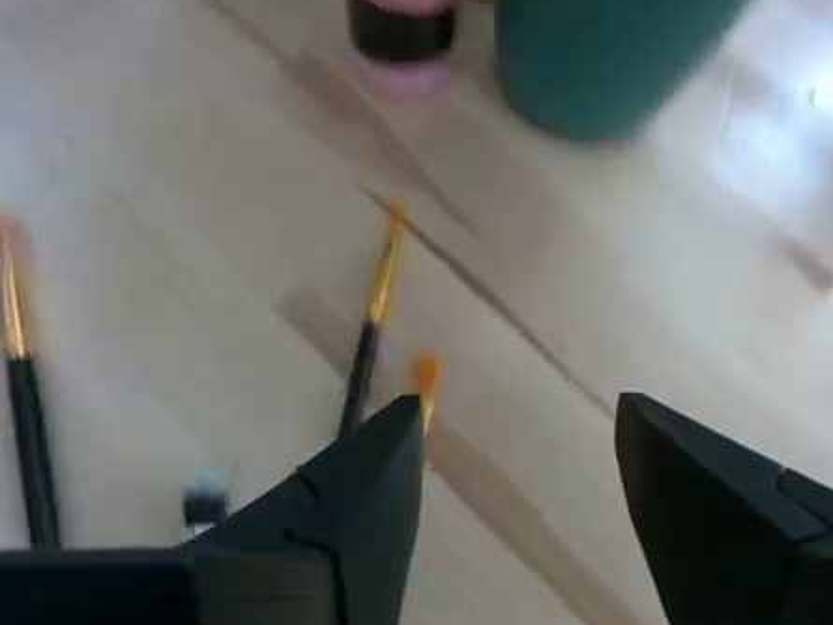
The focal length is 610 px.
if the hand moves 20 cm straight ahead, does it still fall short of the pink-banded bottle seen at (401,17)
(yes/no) no
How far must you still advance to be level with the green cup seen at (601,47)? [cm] About 7 cm along the axis.
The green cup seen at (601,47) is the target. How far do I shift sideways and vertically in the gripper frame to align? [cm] Move the gripper 2 cm to the right and 7 cm up.
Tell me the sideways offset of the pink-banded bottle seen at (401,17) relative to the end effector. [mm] About 31 mm to the left, I think.
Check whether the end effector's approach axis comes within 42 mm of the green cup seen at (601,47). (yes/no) no
